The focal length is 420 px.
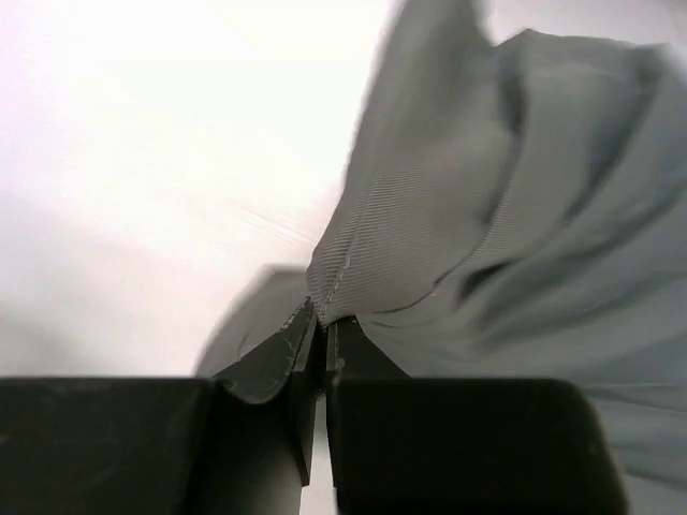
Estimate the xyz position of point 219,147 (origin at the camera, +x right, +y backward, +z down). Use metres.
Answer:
(-0.113, -0.382, -0.106)

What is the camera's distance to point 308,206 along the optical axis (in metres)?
0.38

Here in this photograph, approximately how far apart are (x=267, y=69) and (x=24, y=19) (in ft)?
0.79

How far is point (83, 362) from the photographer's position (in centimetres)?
41.0

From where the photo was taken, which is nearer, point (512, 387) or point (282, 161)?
point (512, 387)

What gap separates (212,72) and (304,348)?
357 millimetres

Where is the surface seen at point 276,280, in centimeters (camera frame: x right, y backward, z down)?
(-6.1, -38.2, 1.5)

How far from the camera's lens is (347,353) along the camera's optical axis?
93mm

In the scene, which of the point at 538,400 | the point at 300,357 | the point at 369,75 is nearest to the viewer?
the point at 538,400

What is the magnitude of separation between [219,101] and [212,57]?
0.131ft

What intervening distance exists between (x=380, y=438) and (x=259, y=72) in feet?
1.30

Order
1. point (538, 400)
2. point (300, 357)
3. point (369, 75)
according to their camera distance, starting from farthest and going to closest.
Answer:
point (369, 75) > point (300, 357) > point (538, 400)

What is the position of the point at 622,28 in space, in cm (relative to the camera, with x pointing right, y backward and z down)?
(22.9, -34.3, -19.4)

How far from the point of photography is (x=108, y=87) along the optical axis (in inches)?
15.30

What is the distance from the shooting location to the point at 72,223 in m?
0.40

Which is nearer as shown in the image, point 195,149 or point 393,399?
point 393,399

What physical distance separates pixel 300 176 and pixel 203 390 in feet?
1.16

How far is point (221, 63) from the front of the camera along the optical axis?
377mm

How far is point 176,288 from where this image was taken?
39.6 cm

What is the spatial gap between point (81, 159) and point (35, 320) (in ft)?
0.54

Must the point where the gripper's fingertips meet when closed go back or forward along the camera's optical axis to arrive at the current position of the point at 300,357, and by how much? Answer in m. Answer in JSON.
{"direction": "back", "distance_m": 0.057}

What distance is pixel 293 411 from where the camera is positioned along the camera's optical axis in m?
0.08

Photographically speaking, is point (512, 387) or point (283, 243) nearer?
point (512, 387)

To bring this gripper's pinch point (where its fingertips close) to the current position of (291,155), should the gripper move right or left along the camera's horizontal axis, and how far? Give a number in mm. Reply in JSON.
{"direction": "left", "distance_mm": 41}

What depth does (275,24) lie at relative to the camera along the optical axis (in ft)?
1.21

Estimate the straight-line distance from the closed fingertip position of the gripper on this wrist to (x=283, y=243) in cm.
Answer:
24.1

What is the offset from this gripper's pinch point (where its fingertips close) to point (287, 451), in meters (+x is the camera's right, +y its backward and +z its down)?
(-0.003, 0.081, 0.014)
